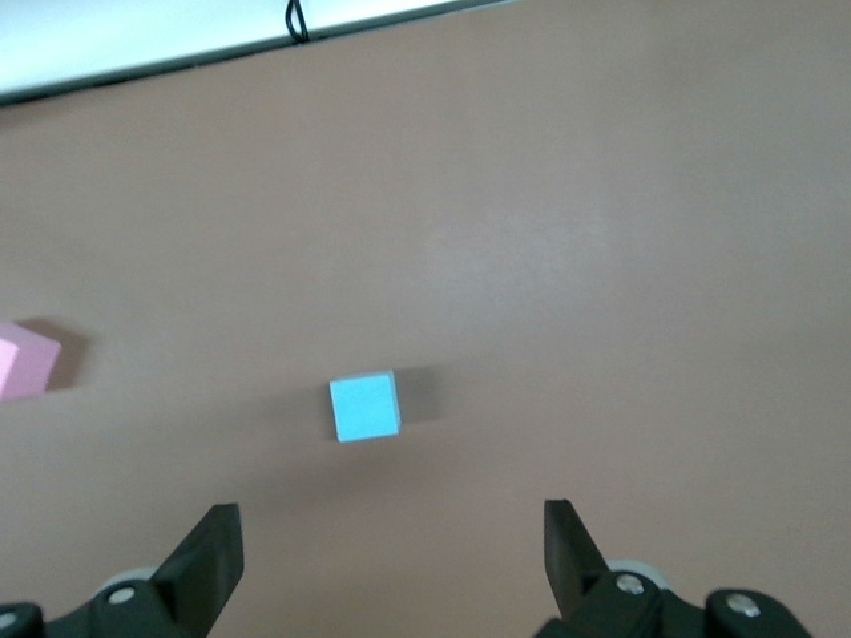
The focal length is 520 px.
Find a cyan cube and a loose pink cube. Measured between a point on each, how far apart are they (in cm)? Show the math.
Cyan cube: pixel (366, 406), depth ≈ 50.6 cm
Loose pink cube: pixel (24, 360), depth ≈ 52.9 cm
Difference across the image ≈ 36.1 cm
Depth difference = 52.9 - 50.6 = 2.3 cm
Straight-line distance = √(difference across the image² + depth difference²) = √(36.1² + 2.3²) = 36.2 cm
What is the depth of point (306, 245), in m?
0.568
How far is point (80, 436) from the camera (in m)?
0.570
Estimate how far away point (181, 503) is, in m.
0.569
